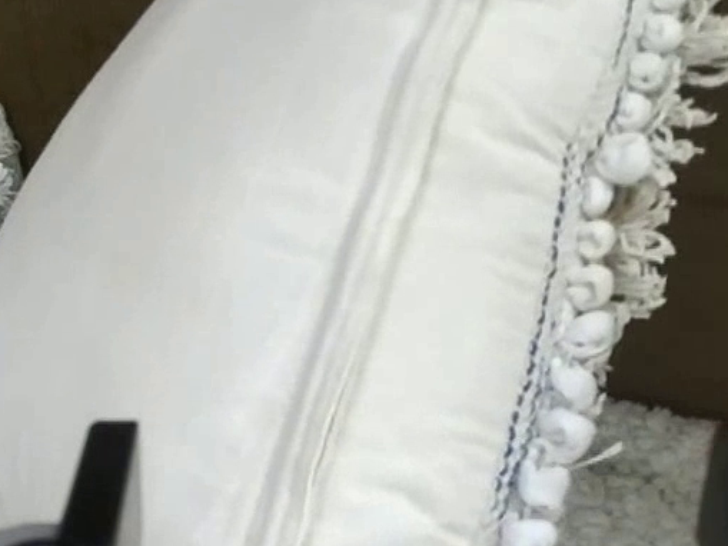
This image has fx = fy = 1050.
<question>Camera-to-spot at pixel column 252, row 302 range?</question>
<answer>36.6 cm</answer>
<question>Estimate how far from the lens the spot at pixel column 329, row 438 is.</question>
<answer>33.6 cm</answer>
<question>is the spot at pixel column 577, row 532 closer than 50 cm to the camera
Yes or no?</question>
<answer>No</answer>
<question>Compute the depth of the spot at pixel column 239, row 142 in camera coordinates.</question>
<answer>40.4 cm</answer>
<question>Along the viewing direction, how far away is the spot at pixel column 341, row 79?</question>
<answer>39.7 cm</answer>
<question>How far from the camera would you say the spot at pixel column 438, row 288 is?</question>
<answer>35.6 cm</answer>
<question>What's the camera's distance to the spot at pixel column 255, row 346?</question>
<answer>35.8 cm</answer>
